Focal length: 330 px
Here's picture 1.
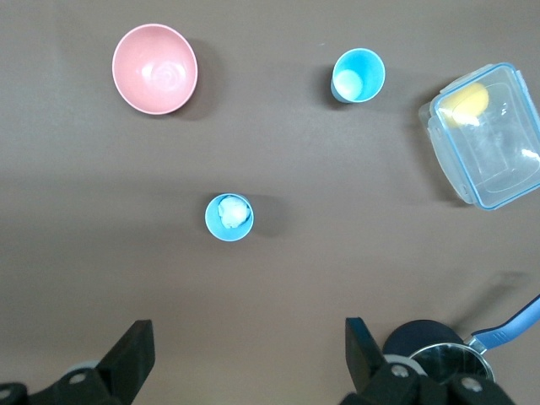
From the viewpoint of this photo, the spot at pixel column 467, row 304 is 61.5 centimetres away.
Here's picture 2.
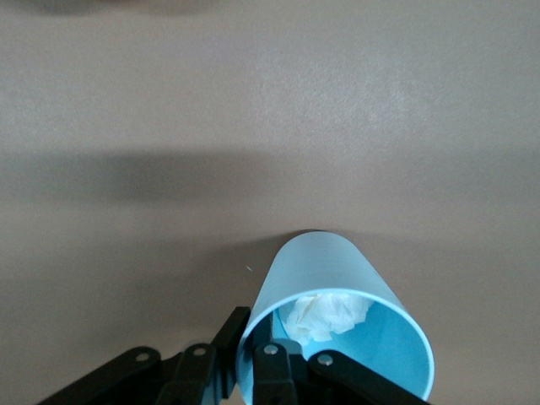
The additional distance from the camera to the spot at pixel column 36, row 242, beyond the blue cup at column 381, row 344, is 2.8 centimetres.
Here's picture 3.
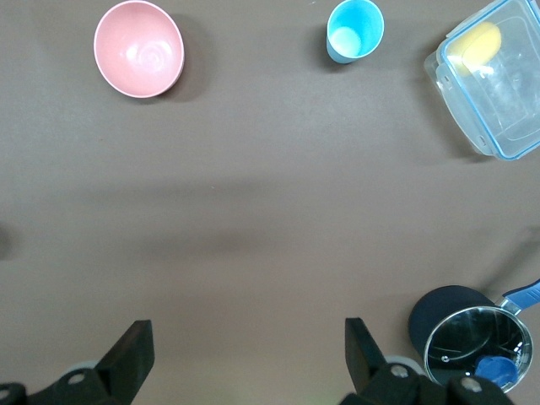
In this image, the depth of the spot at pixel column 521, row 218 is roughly 56.2 centimetres.
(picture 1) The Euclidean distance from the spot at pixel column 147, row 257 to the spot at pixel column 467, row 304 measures 61.3 centimetres.
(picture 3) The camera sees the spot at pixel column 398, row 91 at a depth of 52.8 centimetres.
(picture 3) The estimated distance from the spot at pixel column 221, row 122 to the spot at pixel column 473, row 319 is 54.6 centimetres.
